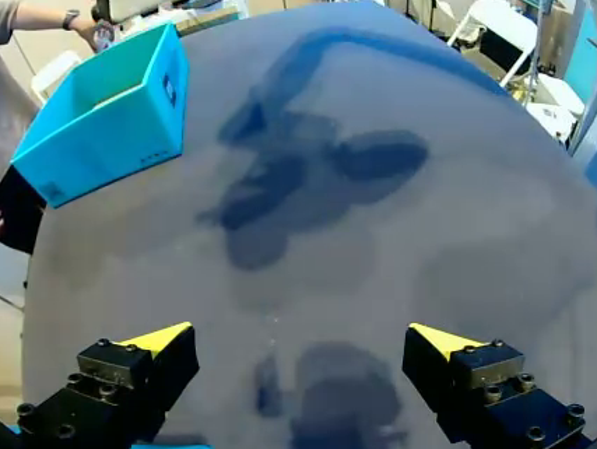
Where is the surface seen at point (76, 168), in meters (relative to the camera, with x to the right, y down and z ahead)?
(-0.371, -0.090, 0.385)

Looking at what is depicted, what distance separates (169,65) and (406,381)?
0.606 metres

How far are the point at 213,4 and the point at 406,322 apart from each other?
1.721m

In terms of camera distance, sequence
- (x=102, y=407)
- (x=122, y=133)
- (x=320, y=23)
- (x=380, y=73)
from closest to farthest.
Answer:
(x=102, y=407) < (x=122, y=133) < (x=380, y=73) < (x=320, y=23)

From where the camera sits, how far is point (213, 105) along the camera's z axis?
0.511 metres

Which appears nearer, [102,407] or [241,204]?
[102,407]

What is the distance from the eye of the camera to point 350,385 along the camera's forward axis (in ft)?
0.798

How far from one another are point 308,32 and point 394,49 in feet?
0.791

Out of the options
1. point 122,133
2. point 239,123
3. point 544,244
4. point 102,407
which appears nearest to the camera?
point 102,407

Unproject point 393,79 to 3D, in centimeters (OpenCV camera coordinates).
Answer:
(18.1, -27.6, 49.4)

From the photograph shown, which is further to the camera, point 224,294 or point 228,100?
point 228,100

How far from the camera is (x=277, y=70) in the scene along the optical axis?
554 mm

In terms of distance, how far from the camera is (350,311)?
0.929 ft

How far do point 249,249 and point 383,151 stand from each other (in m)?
0.225

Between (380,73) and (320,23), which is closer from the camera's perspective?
(380,73)

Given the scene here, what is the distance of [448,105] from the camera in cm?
43.7

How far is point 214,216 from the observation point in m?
0.368

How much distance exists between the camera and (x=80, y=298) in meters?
0.323

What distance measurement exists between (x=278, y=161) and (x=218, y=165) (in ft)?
0.296

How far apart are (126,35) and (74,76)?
1172 millimetres

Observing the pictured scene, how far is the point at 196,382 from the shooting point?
0.258 m

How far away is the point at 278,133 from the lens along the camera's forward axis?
0.438 metres

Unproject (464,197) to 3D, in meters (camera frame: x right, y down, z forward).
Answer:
(0.213, -0.033, 0.335)
